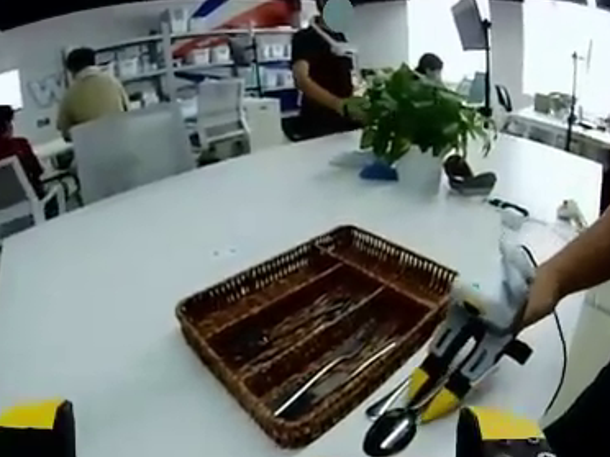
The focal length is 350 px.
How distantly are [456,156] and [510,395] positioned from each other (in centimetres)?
74.1

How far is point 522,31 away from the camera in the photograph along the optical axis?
389.0cm

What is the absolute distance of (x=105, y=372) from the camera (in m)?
0.369

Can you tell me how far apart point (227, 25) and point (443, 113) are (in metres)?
5.147

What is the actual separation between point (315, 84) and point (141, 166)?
89.9 centimetres

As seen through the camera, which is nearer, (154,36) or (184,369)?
(184,369)

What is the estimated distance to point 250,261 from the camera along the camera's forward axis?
62.6 cm

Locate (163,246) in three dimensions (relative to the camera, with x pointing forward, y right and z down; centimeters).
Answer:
(68.2, -29.7, 3.7)

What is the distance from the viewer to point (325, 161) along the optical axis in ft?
3.912

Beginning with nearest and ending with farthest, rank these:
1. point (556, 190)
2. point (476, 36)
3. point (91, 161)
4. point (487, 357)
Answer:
1. point (487, 357)
2. point (556, 190)
3. point (91, 161)
4. point (476, 36)

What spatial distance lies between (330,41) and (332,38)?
0.040m

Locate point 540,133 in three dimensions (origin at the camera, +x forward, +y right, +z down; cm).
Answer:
(276.2, 235.8, -94.8)

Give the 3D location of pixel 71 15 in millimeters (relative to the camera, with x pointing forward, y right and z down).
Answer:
(3361, -3196, -3105)

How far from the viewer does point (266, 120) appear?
3.173 metres

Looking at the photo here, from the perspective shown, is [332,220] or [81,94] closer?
[332,220]

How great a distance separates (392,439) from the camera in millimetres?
306

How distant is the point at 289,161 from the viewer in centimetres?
119.9

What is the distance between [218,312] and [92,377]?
0.688 ft

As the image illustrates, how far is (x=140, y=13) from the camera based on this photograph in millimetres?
3951

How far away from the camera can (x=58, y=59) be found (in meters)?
3.505

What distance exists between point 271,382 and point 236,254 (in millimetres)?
322

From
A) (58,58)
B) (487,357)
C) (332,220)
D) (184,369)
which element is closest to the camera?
(487,357)

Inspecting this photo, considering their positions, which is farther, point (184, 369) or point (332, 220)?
point (332, 220)
